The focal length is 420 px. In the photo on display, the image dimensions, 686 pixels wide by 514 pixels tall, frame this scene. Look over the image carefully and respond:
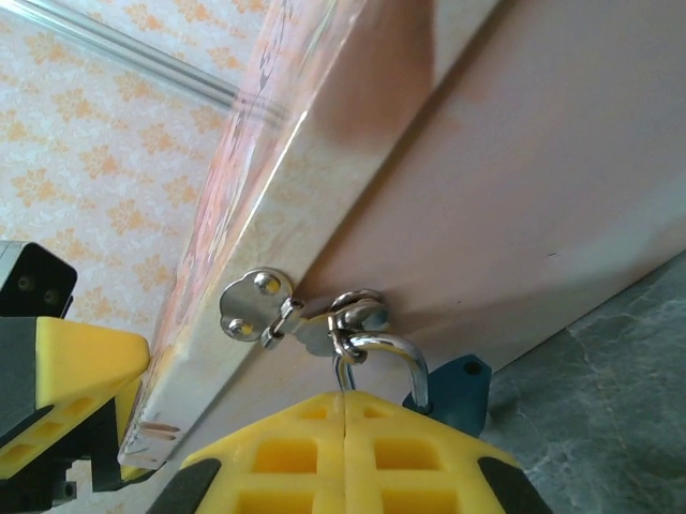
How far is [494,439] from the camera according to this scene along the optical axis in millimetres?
115

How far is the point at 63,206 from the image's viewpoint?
2.015 ft

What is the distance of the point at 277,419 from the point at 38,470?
184 mm

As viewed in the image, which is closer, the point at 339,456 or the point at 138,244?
the point at 339,456

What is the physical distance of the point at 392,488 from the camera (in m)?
0.058

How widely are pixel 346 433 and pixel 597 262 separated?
0.201ft

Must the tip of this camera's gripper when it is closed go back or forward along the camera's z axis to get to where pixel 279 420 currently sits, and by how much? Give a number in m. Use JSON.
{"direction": "back", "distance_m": 0.017}

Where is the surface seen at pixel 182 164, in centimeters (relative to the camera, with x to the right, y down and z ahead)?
(-27.7, -15.0, 70.2)

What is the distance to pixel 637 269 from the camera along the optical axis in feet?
0.294

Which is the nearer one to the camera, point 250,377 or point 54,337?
point 250,377

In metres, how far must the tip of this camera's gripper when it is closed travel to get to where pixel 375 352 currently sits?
0.024

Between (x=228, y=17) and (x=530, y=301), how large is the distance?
632 millimetres

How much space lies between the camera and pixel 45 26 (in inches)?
24.98

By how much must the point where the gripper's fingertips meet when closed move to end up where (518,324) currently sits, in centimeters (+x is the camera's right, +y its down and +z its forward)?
(4.2, -1.7, 1.0)

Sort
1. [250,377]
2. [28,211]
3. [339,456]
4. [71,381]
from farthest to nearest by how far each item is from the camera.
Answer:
[28,211] → [71,381] → [250,377] → [339,456]

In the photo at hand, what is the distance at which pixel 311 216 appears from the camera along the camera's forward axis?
0.070m

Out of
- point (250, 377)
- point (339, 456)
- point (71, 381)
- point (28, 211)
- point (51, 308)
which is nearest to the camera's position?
point (339, 456)

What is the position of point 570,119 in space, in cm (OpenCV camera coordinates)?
(3.3, -2.0, 6.1)

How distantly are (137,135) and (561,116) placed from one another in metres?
0.740

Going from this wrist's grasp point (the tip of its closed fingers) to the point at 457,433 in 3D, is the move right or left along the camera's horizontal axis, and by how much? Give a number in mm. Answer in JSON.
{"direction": "right", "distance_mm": 18}

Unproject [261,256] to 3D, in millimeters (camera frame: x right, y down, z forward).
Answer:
(-16, 1, 78)

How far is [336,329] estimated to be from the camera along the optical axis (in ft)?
0.302

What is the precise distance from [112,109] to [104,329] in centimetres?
63.2

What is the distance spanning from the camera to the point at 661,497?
7.9 cm

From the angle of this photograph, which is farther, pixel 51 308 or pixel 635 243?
pixel 51 308

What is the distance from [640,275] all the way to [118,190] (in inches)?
27.91

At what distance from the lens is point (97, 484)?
214 millimetres
